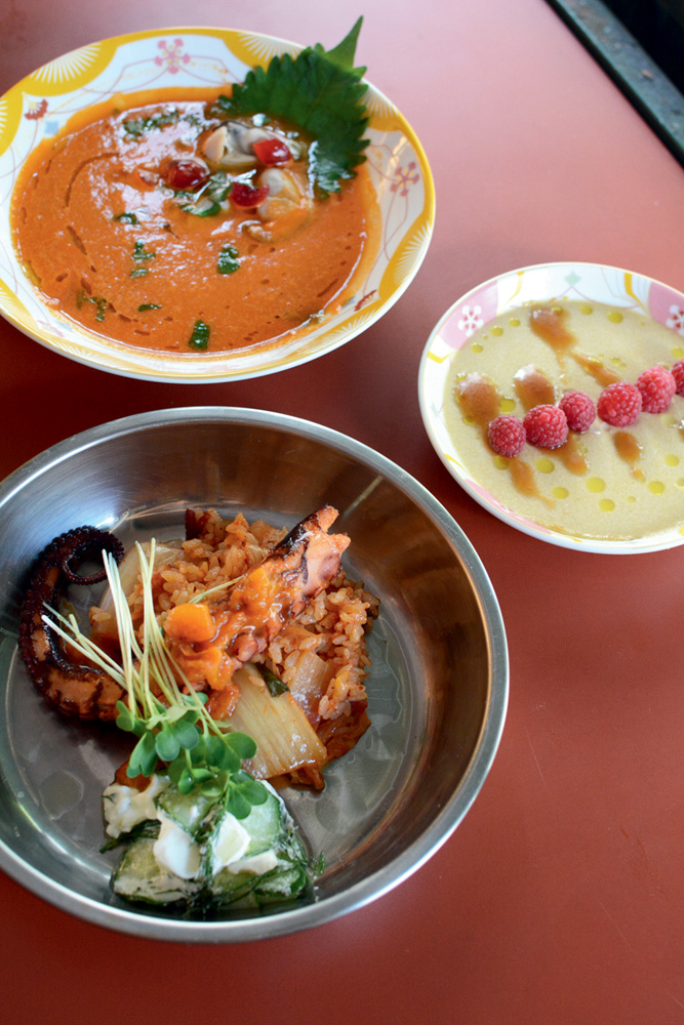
Of the grilled octopus tentacle near (x=47, y=644) and the orange puree soup near (x=189, y=229), which is a longer way from the camera?
1. the grilled octopus tentacle
2. the orange puree soup
2
distance camera the point at (x=253, y=144)
1. 1020 millimetres
2. 494 millimetres
3. 2108 millimetres
4. 4355 millimetres
2
What depth does the camera see the microgreen sprout near (x=166, y=703) at?
1. 45 millimetres
2. 173 millimetres
3. 339 millimetres
4. 88 millimetres
3
Distance from the point at (x=629, y=697) to the microgreen sprout near (x=166, y=703)?
1. 343 millimetres
2. 185 millimetres
2
